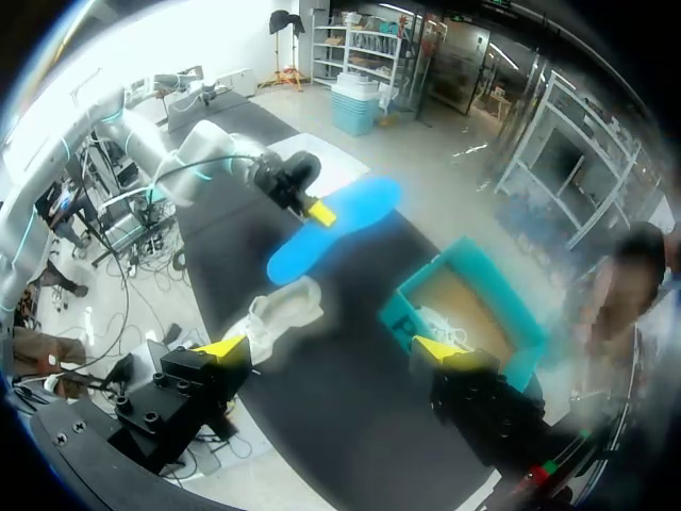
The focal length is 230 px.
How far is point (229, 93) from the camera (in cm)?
154.9
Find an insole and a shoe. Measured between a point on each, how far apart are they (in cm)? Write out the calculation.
Insole: pixel (363, 202), depth ≈ 35.0 cm
Shoe: pixel (292, 306), depth ≈ 50.9 cm
Difference across the image ≈ 24.6 cm
Depth difference = 50.9 - 35.0 = 15.9 cm
Straight-line distance = √(difference across the image² + depth difference²) = √(24.6² + 15.9²) = 29.3 cm
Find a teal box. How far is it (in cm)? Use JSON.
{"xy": [464, 258], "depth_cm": 56.4}
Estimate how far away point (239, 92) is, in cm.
325.8
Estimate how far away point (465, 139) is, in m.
2.90
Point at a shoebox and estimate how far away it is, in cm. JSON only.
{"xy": [460, 284], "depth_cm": 60.4}
